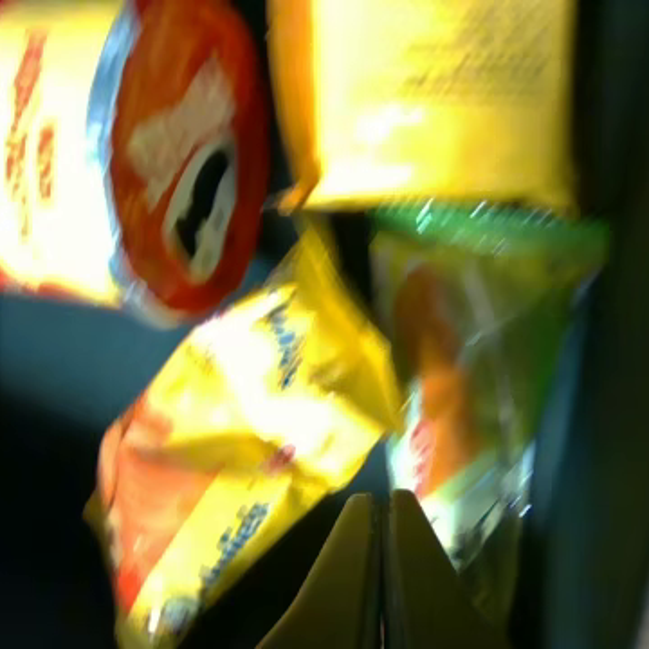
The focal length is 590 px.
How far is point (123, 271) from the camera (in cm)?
10.3
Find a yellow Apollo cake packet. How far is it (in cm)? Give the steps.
Location: (256, 422)
Opposite edges: (160, 371), (298, 519)
Span in pixels = √((298 − 160)² + (519 − 371)²) = 202 px
Real span ≈ 4.6 cm
Depth = focal length × real span / span in pixels = 590 × 4.6 / 202 = 13.4 cm
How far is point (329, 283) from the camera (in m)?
0.127
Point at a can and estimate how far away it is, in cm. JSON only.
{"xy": [36, 154], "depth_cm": 9.6}
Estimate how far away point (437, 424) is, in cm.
12.7
